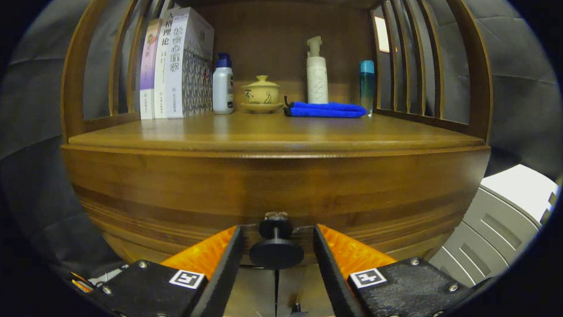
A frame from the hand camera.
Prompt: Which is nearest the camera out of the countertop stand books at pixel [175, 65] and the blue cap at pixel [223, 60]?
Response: the countertop stand books

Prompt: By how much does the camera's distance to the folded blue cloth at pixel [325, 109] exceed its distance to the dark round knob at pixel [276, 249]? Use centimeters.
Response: 19.1 cm

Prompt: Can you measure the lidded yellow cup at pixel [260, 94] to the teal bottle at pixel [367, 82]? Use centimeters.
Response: 23.0 cm

